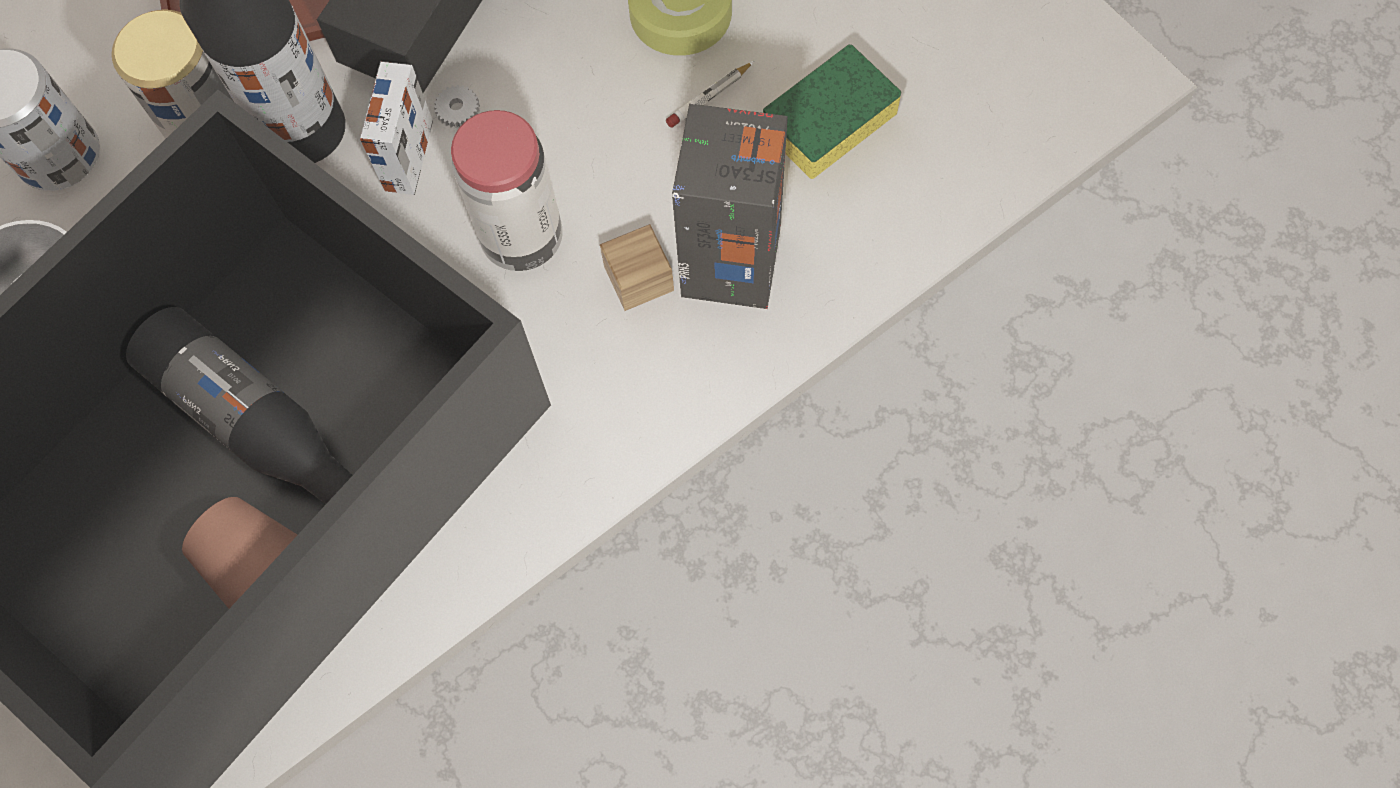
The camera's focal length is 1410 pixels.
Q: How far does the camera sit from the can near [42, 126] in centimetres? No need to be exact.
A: The estimated depth of the can near [42, 126] from the camera is 113 centimeters.
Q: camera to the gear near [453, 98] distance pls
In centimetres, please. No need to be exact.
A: Looking through the camera, the gear near [453, 98] is about 122 centimeters away.
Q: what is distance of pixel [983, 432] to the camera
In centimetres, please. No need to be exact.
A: In camera coordinates, pixel [983, 432] has a depth of 183 centimeters.
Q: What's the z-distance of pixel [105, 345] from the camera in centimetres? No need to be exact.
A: The camera's distance to pixel [105, 345] comes out to 109 centimeters.
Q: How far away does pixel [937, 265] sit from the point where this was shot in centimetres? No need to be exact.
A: Pixel [937, 265] lies at roughly 116 centimeters from the camera.
